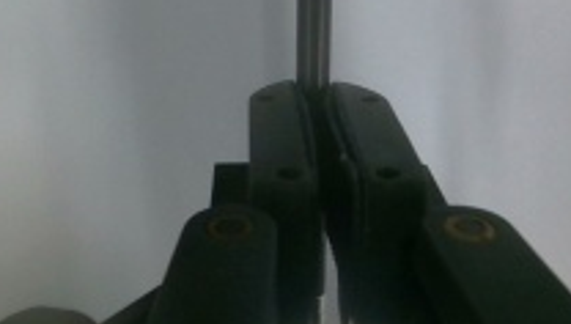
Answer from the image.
From where the picture was taken, the spot at <457, 251> is about 0.07 meters away.
The distance from the camera to the spot at <374, 83> comes out to 0.16 meters.
Looking at the spot at <275, 59> and the spot at <391, 163>, what sits nearer the lens is the spot at <391, 163>.
